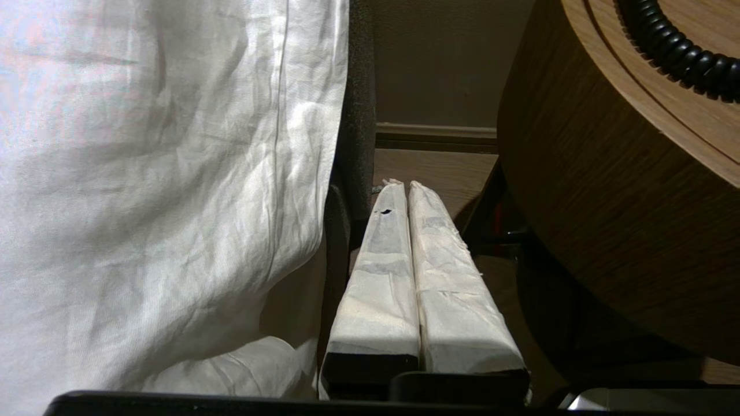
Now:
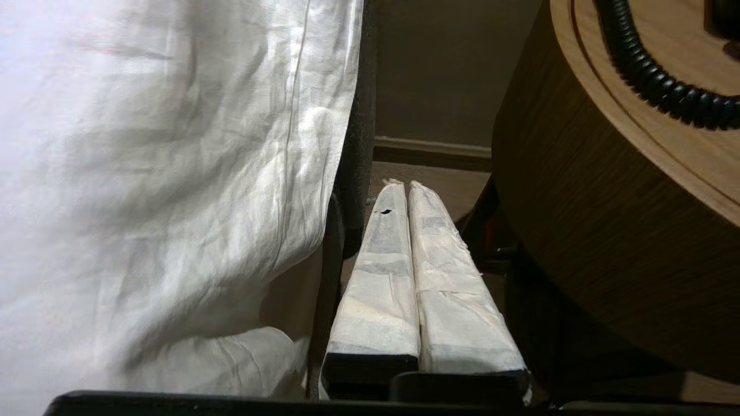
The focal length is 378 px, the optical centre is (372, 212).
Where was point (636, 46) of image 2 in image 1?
[653, 14]
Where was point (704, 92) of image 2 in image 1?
[733, 61]
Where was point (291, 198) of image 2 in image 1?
[282, 203]
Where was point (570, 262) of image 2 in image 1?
[586, 251]
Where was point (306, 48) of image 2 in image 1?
[289, 39]
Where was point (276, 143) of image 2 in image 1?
[263, 145]
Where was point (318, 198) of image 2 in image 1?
[313, 200]
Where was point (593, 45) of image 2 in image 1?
[605, 16]
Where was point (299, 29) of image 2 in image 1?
[281, 18]
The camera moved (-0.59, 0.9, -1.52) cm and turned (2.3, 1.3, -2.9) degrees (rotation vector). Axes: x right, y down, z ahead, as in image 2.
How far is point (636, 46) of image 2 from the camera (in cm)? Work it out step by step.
Same point in image 1: (653, 14)
Lens distortion: small
Without the rotation = (653, 14) rotated by (-2.3, -1.3, 2.9) degrees = (644, 50)
Shift in x = 644 - 636 = 8 px, too small to triangulate
Depth ≈ 22.5 cm
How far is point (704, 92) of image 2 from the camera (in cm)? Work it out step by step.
Same point in image 1: (733, 61)
Lens distortion: small
Without the rotation = (733, 61) rotated by (-2.3, -1.3, 2.9) degrees = (719, 99)
Shift in x = 719 - 704 = 15 px
Pixels from centre = 719 - 372 = 347 px
Depth = (focal length × move right - pixels from centre × move ahead) / shift = (378 × (-0.59) - 347 × (-1.52)) / 15 = (-223.02 - (-527.44)) / 15 = 304.42 / 15 = 20.3 cm
